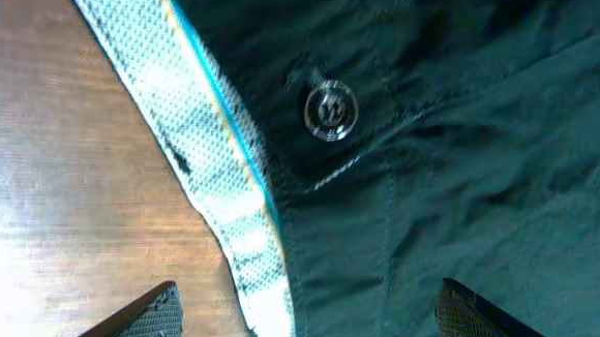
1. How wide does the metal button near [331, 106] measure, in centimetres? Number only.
1.7
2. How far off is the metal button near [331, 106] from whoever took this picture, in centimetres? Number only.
10.1
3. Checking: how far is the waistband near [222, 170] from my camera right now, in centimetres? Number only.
10.3
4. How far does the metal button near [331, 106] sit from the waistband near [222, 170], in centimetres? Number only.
3.8
